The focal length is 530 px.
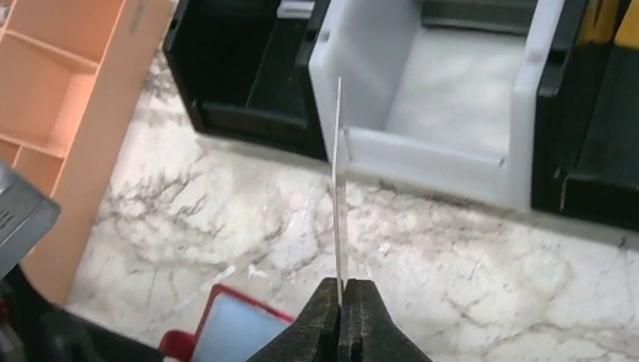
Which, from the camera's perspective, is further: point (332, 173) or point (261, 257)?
point (261, 257)

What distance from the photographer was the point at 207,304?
375 millimetres

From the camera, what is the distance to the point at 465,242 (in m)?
0.29

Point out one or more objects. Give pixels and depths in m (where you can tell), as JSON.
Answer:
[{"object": "edge-on card", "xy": [340, 184]}, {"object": "black-and-white tray", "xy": [535, 74], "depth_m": 0.219}]

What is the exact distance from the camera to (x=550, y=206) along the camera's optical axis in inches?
9.50

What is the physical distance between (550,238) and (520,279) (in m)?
0.03

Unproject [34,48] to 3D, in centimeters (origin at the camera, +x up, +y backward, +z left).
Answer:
(10.7, -46.6, 23.1)

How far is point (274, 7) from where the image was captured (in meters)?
0.41

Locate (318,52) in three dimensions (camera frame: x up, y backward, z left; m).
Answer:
(0.067, -0.285, 0.000)

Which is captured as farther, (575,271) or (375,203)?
(375,203)

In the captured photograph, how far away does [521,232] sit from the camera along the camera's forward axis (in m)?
0.28

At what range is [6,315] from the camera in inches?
9.25

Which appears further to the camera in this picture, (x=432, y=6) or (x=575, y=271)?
(x=432, y=6)

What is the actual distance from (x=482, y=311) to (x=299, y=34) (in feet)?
0.78

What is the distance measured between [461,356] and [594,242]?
92mm

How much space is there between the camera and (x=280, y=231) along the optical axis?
1.200ft

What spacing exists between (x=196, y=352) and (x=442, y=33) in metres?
0.27

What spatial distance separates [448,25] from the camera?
32.4 cm
